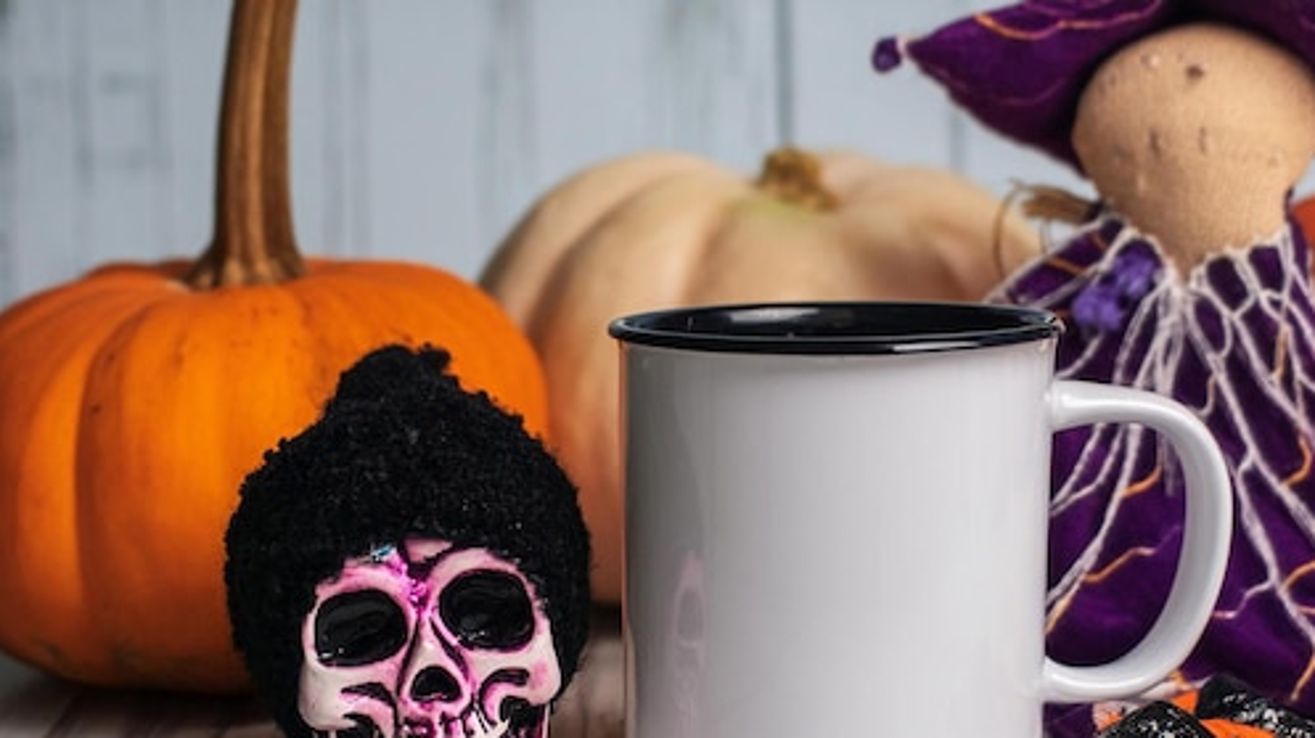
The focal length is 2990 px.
Estimate depth: the black rim of mug near 834,326.
~568 mm
Looking at this photo, what's the depth of pixel 1139,205?
~626 mm
What is the depth value of the white enamel mug near 863,572?
~517 mm
Tell which is farther away: the purple dress or the skull figurine near 411,607.
the purple dress
Q: distance between the purple dress near 1281,477 and the skull figurine near 411,607?
~200 mm
Going by depth from the camera, is pixel 472,509 the nearer one relative to pixel 242,419?
yes
Can you estimate how far the white enamel mug near 863,572 is from the black rim of mug near 834,326?
~69 mm
What is the depth value of pixel 747,398?
~514 mm
